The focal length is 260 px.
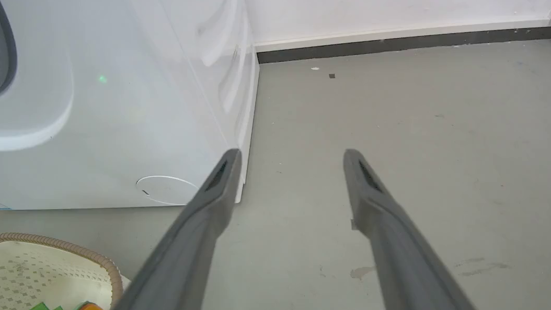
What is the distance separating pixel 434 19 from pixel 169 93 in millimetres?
761

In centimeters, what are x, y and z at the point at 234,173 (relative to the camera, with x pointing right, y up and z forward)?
(-1.6, -0.7, 10.2)

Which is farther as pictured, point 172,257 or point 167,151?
point 167,151

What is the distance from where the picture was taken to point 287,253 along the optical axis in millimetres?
470

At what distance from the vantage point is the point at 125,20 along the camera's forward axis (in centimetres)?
22.1

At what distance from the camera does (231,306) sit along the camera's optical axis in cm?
43.5

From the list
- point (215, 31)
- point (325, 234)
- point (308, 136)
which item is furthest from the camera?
point (308, 136)

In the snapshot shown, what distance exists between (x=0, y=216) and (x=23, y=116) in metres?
0.448

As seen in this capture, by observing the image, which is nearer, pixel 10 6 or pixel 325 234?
pixel 10 6

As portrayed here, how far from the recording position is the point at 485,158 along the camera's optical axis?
0.514 m

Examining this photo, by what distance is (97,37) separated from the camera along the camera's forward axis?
235 millimetres

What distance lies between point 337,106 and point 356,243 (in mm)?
357

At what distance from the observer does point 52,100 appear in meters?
0.328

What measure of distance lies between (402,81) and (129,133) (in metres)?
0.668

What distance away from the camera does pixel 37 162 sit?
412 mm

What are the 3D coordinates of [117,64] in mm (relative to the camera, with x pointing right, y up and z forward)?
(-160, 92, 258)

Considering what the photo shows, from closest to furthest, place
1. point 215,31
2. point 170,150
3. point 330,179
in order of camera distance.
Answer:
point 170,150 → point 215,31 → point 330,179

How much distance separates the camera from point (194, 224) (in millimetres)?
77

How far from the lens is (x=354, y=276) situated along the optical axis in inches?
16.92

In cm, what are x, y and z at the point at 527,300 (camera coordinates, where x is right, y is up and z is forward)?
(38.0, -22.1, 36.3)

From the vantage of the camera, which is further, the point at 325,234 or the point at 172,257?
the point at 325,234

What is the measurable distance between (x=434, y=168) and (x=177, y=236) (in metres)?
0.575

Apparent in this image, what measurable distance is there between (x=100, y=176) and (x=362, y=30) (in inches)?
29.01
